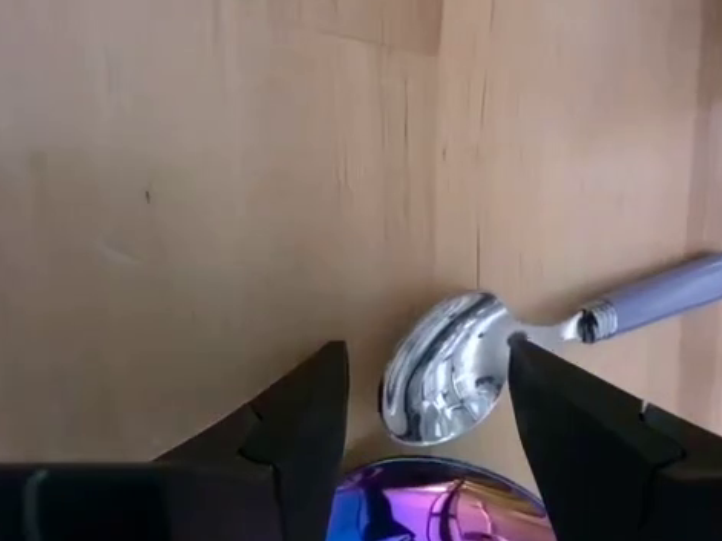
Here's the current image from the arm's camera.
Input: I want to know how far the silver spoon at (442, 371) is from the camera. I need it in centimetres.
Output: Its depth is about 11.3 centimetres.
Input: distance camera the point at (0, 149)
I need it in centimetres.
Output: Approximately 8.1 centimetres.
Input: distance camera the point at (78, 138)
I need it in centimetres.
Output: I'd say 8.6 centimetres.
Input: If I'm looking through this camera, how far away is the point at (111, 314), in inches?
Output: It's about 3.6 inches away.
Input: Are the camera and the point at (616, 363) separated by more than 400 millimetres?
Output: nope
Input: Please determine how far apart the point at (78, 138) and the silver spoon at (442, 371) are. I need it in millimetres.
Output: 85 millimetres or so.
